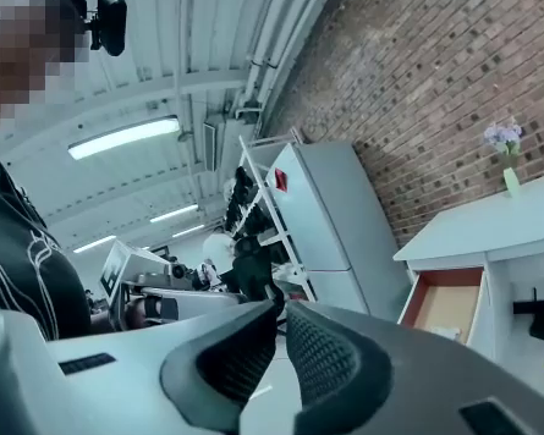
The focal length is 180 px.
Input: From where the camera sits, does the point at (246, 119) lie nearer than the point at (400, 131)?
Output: No
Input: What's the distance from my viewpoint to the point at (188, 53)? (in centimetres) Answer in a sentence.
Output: The depth is 139 centimetres.
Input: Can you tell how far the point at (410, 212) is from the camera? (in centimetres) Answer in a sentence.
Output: I'd estimate 116 centimetres.
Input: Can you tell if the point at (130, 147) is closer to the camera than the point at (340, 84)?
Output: No
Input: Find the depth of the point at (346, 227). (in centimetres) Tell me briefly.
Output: About 114 centimetres.
